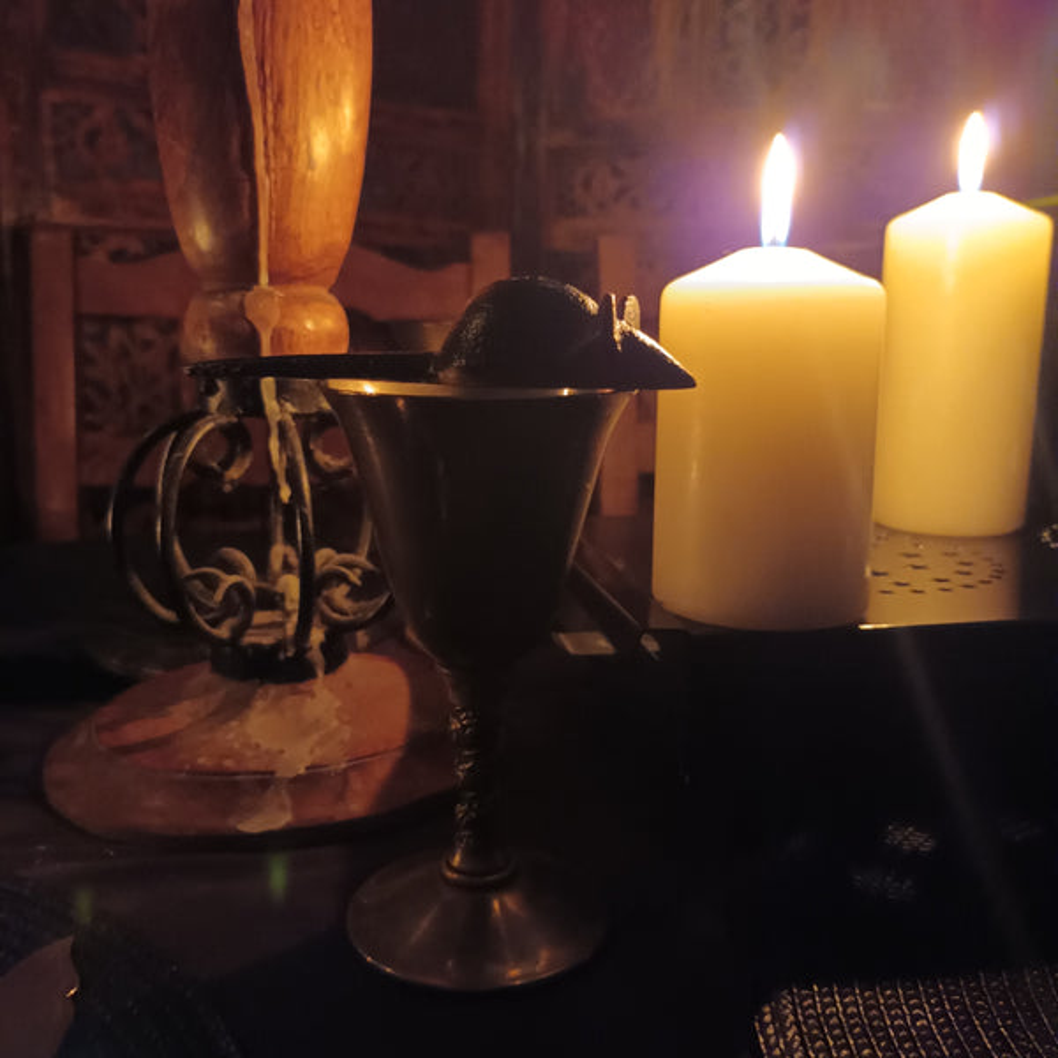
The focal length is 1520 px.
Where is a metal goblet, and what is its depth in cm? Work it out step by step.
Position in the image: (473, 623)
Opposite edges: (473, 988), (478, 390)
Apparent size = √((478 − 473)² + (988 − 390)²) = 598 px
Real size ≈ 16.4 cm
Distance from the camera = focal length × real size / apparent size = 1520 × 16.4 / 598 = 41.7 cm
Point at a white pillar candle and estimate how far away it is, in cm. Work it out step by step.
Position in the image: (767, 434)
Opposite edges: (757, 628), (782, 141)
Apparent size = √((782 − 757)² + (628 − 141)²) = 488 px
Real size ≈ 15.1 cm
Distance from the camera = focal length × real size / apparent size = 1520 × 15.1 / 488 = 47.0 cm
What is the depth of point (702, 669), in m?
0.46
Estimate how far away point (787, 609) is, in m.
0.47
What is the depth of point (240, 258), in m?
0.52
